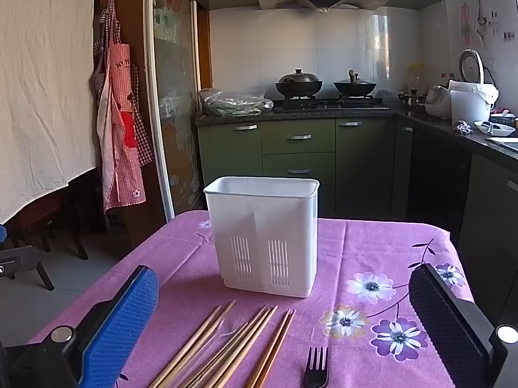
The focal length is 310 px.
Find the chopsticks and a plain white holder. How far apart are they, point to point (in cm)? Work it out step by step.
Chopsticks: at (202, 375), depth ≈ 28.6 cm
Plain white holder: at (264, 234), depth ≈ 38.8 cm
Offset in the image plane ≈ 16.2 cm
Depth offset = 38.8 - 28.6 = 10.2 cm
Total distance = √(offset in the image plane² + depth offset²) = √(16.2² + 10.2²) = 19.1 cm
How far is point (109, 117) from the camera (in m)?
1.230
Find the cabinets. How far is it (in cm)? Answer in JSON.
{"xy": [296, 145], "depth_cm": 192.9}
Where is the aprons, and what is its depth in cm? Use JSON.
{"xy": [122, 135], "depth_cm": 125.3}
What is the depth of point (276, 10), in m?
2.122
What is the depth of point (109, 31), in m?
1.172
